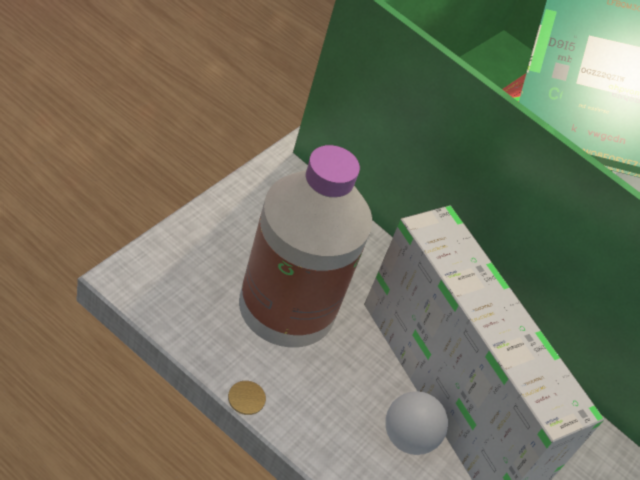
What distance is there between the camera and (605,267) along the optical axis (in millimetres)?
617

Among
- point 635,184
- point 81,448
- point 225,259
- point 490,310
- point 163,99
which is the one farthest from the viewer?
point 163,99

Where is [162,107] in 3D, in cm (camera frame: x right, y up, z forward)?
(-32.8, 27.6, 202.3)

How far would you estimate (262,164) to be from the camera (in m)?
0.765

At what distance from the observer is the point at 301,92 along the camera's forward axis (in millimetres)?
2148

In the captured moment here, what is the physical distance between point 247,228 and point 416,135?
0.470 feet

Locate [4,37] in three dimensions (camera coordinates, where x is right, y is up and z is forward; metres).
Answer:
(-0.666, 0.427, 2.053)

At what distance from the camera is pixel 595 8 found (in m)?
0.705

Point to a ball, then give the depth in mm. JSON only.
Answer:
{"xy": [416, 423], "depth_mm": 601}

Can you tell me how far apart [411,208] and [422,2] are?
0.560ft

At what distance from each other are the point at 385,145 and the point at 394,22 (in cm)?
9.7

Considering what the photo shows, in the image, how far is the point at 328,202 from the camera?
578mm

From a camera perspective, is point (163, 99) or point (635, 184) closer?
point (635, 184)

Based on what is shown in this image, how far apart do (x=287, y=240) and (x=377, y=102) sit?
0.153 meters

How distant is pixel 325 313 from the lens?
0.639m

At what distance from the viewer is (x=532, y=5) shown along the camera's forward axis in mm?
913

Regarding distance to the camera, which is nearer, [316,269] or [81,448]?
[316,269]

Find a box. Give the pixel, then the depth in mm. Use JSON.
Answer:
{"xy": [477, 353], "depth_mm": 586}

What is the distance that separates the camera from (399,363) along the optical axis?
2.204 ft
